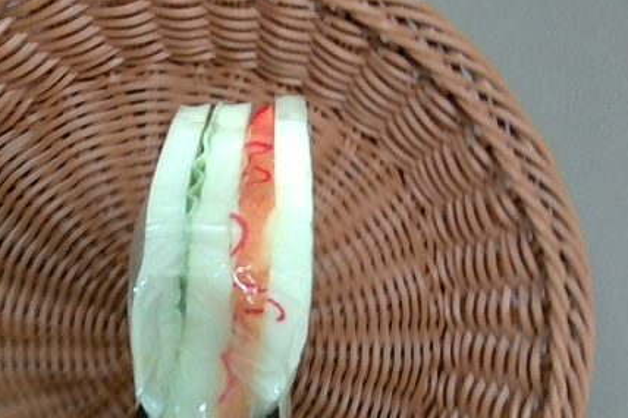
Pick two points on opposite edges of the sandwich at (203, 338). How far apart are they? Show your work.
Real span ≈ 4.4 cm
Edge pixels: (131, 338), (305, 338)
Apparent span = 305 - 131 = 174 px
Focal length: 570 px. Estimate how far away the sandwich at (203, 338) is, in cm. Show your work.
Distance = focal length · real span / apparent span = 570 · 4.4 / 174 = 14.4 cm
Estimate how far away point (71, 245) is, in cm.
23.5
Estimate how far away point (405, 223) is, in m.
0.235
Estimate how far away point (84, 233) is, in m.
0.235
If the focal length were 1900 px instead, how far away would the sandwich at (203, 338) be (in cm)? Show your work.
Distance = focal length · real span / apparent span = 1900 · 4.4 / 174 = 48.0 cm
